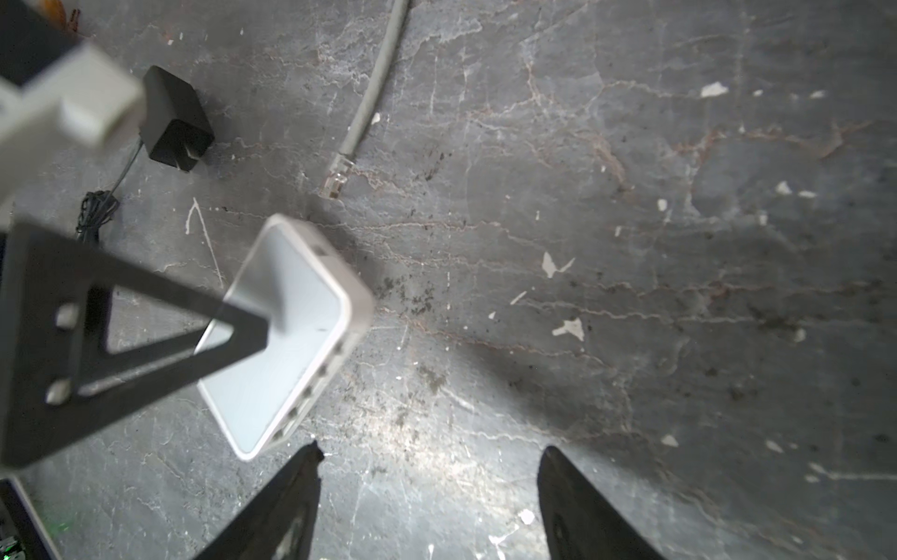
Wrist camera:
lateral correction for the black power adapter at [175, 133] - left
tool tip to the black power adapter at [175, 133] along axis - 6.3 in
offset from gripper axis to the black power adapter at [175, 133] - left: 6.3 in, then up: 3.0 in
